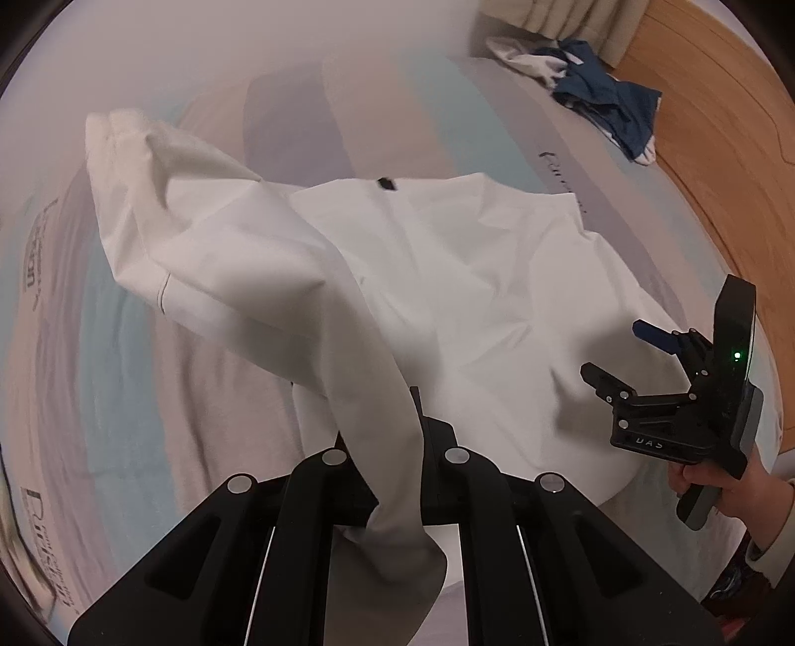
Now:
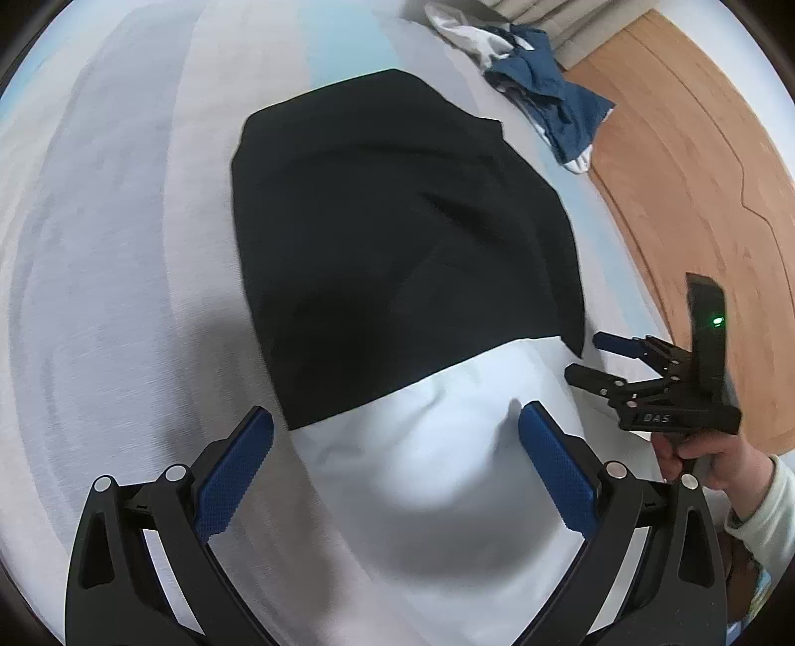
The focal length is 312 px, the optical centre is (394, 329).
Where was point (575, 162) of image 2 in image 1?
[643, 155]
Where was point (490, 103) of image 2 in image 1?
[564, 122]
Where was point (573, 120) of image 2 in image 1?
[632, 117]
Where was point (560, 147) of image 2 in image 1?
[627, 146]
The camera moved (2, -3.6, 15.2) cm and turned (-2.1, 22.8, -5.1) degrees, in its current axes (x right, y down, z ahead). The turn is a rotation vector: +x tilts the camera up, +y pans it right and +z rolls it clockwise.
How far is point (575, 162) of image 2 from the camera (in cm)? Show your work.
In image 1: (643, 155)
Lens distortion: too large to triangulate
Estimated depth ~ 53.5 cm
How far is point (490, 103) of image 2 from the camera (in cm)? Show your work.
In image 1: (564, 122)
Lens distortion: too large to triangulate
Estimated depth ~ 42.3 cm
